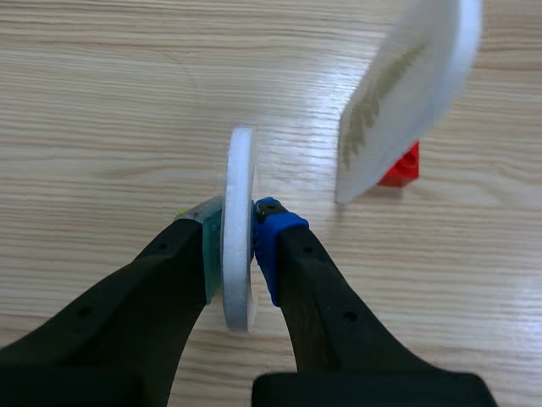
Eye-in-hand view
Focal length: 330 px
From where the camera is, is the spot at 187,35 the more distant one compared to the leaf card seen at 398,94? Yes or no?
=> Yes.
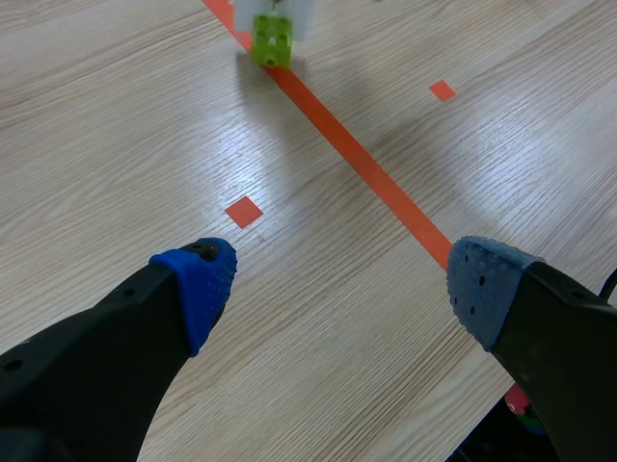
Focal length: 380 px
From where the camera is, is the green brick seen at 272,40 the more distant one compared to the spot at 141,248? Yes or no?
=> Yes.
